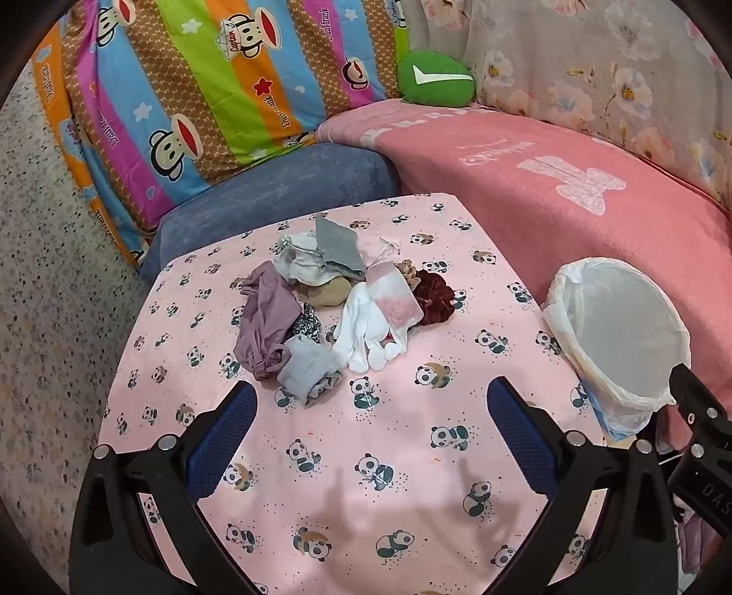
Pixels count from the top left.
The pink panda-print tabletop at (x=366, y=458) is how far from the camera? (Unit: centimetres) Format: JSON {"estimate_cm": 22.7}
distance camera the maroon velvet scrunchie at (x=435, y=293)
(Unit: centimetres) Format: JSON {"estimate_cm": 32.3}
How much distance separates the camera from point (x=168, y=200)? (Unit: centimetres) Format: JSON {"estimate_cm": 73.1}
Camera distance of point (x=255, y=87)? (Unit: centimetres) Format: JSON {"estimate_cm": 68.4}
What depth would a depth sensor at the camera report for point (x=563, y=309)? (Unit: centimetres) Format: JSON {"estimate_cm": 27.1}
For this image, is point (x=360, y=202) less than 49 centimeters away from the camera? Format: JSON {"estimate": false}
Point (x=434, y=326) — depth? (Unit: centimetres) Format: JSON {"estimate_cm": 31.6}
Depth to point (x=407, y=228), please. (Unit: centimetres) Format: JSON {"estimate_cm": 45.2}
